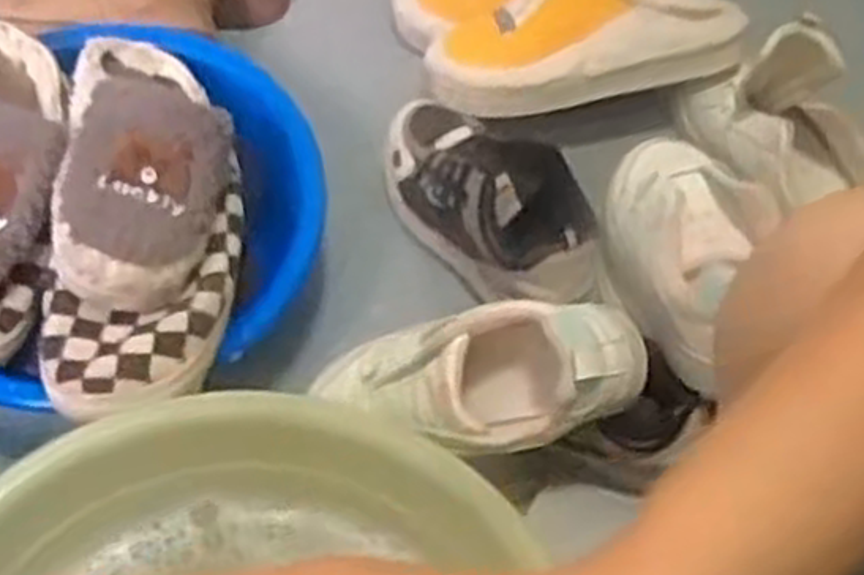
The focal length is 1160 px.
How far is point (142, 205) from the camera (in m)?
0.75
